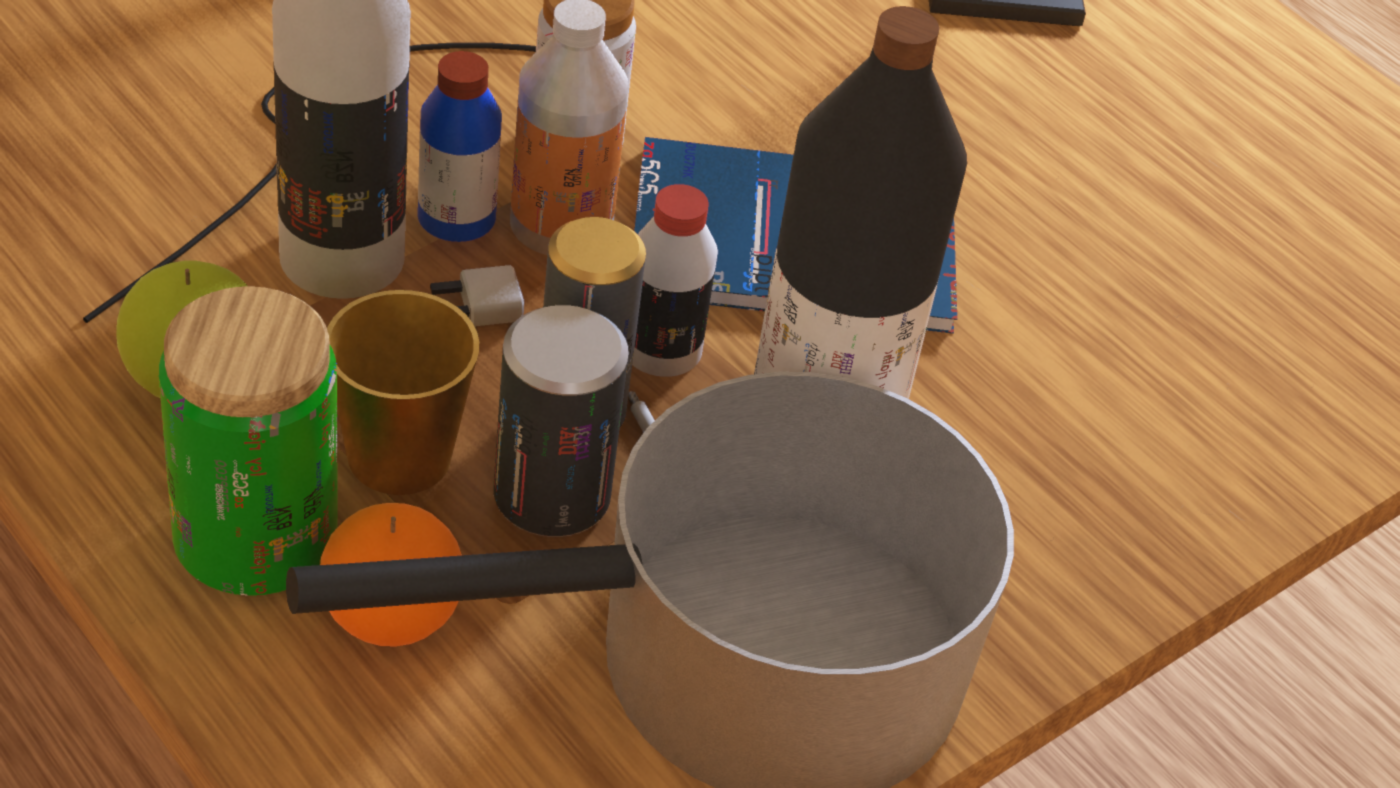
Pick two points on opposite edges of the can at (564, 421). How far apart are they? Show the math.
True span ~ 6.5 cm
Edge pixels: (498, 417), (619, 425)
Span in pixels = sqrt((619 - 498)**2 + (425 - 417)**2) = 121 px
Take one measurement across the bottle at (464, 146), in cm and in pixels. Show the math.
True span ~ 4.8 cm
Edge pixels: (419, 145), (499, 147)
Span in pixels = sqrt((499 - 419)**2 + (147 - 145)**2) = 80 px
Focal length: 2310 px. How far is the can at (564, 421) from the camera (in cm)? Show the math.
Distance = focal length * true span / span in pixels = 2310 * 6.5 / 121 = 124.1 cm
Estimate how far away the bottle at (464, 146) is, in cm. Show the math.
Distance = focal length * true span / span in pixels = 2310 * 4.8 / 80 = 138.6 cm
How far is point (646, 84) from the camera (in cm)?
156.5
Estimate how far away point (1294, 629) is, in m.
2.156
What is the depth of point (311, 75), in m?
1.270
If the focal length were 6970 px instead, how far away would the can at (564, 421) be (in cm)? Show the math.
Distance = focal length * true span / span in pixels = 6970 * 6.5 / 121 = 374.4 cm
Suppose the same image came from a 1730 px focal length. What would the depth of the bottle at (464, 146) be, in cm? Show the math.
Distance = focal length * true span / span in pixels = 1730 * 4.8 / 80 = 103.8 cm
